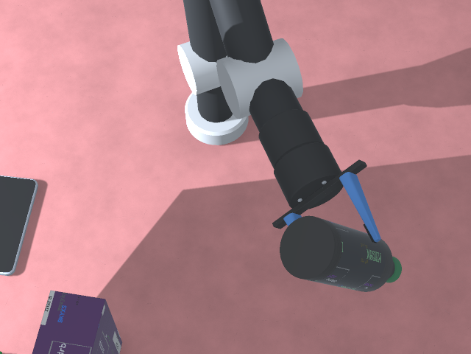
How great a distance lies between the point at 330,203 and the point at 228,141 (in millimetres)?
179

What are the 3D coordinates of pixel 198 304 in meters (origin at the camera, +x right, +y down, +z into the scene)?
(-0.051, 0.174, 1.247)

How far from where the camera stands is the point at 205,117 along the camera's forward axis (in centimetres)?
134.4

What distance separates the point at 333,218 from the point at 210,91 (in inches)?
9.99

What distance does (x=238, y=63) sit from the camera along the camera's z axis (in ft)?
3.365

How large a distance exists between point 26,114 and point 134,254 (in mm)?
297

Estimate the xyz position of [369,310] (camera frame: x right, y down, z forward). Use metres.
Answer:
(0.182, 0.182, 1.238)

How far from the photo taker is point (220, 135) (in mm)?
1341

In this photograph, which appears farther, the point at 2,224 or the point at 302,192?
the point at 2,224

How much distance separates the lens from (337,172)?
38.03 inches

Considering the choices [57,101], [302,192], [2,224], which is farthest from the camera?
[57,101]

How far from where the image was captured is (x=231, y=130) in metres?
1.343

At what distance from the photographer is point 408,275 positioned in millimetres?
1262

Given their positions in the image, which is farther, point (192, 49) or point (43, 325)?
point (192, 49)

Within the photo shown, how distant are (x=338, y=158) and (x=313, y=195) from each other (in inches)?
15.26

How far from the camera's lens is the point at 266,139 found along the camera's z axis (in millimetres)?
1002

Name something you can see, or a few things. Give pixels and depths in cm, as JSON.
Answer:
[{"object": "bottle", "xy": [336, 255], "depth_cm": 85.8}]

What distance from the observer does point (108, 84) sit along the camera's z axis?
142.6 centimetres
